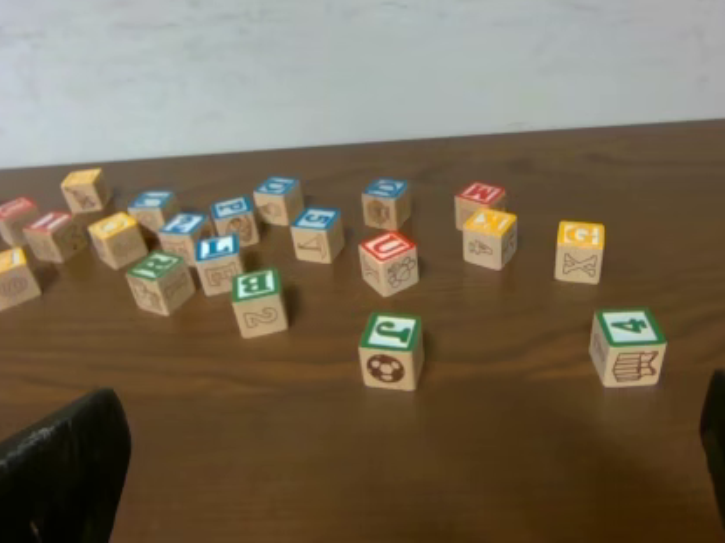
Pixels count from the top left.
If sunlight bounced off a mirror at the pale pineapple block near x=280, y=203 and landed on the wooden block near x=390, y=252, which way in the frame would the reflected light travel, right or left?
Right.

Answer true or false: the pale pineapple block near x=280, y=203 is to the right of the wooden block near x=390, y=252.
False.

